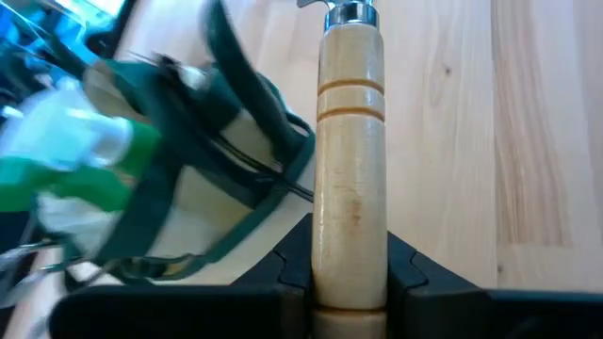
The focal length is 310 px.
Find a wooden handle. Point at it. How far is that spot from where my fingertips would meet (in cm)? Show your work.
Where the fingertips would meet: at (332, 226), depth ≈ 11.0 cm
Wooden handle: at (349, 224), depth ≈ 6.6 cm
Forward = object depth − fingertip depth = 6.6 − 11.0 = -4.4 cm
Right of the fingertips ≈ 0.0 cm
Down from the fingertips ≈ -0.8 cm
Straight-line distance = √(forward² + right² + down²) = √((-4.4)² + 0.0² + (-0.8)²) = 4.5 cm
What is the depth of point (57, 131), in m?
0.132
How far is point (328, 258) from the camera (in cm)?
6.6
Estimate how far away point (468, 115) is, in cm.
21.7
